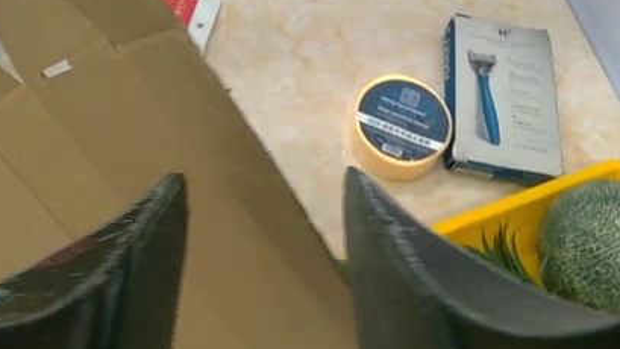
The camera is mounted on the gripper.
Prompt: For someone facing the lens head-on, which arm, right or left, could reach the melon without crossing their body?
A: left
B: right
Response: A: left

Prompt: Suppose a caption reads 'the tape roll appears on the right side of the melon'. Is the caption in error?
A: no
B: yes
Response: B: yes

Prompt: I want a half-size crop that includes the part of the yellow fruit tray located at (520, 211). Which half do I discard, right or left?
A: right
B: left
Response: B: left

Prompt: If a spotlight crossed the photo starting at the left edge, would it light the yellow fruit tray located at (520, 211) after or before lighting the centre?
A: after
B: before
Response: A: after

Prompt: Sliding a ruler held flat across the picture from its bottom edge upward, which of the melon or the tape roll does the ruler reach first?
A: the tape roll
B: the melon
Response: B: the melon

